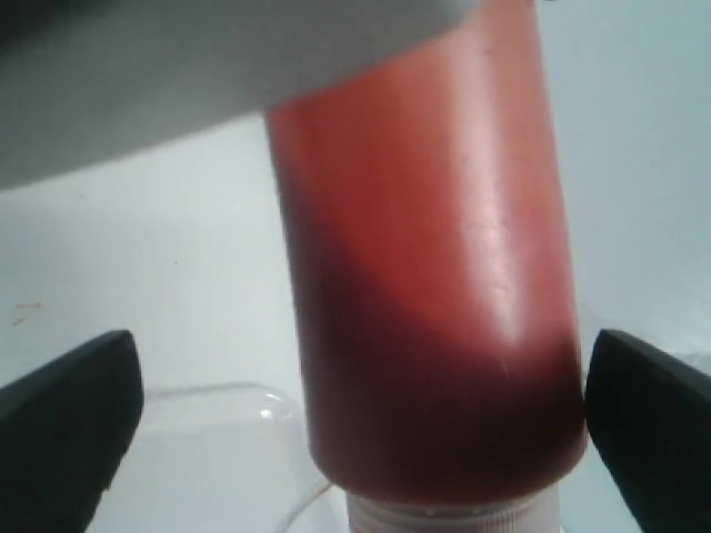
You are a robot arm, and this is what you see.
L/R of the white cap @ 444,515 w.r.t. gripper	Right
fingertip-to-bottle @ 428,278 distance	41 millimeters
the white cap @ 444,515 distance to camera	97 millimeters
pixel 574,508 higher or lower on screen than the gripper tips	Lower
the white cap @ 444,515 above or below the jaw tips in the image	Below
